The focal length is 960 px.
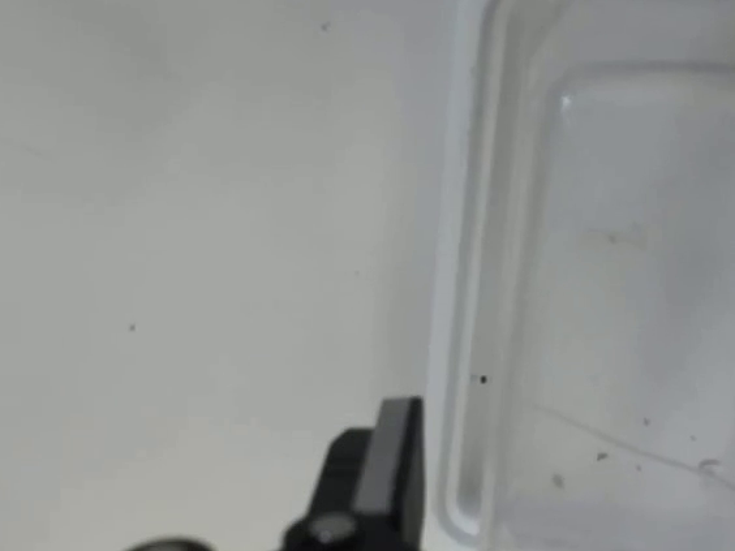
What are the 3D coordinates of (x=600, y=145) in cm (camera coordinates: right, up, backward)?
(5.5, 3.1, -22.2)

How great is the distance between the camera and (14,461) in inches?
11.48

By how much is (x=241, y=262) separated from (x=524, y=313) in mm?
73

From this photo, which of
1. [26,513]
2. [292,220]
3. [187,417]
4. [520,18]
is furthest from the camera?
[26,513]

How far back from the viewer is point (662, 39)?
0.21 metres

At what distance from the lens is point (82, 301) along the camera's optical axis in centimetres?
26.5

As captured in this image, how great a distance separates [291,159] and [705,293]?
0.11 meters

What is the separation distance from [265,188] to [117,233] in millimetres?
41

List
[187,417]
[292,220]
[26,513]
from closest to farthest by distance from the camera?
1. [292,220]
2. [187,417]
3. [26,513]

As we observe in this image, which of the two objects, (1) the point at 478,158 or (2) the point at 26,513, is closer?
(1) the point at 478,158

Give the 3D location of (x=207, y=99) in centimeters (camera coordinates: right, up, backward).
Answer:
(-3.7, 4.1, -23.6)

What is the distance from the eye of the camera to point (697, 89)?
0.21 m

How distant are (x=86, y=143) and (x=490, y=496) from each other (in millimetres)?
139

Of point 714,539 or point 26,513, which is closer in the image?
point 714,539

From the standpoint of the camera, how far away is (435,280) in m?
0.24

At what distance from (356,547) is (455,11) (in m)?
0.14

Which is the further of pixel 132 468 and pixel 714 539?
pixel 132 468

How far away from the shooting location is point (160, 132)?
0.24 metres

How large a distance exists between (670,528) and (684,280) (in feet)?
0.25

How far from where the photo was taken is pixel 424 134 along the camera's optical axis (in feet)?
0.76

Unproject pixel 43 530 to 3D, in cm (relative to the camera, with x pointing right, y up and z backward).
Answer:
(-9.6, -7.7, -30.1)

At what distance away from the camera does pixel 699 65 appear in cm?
21.1

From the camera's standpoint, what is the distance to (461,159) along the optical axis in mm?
230
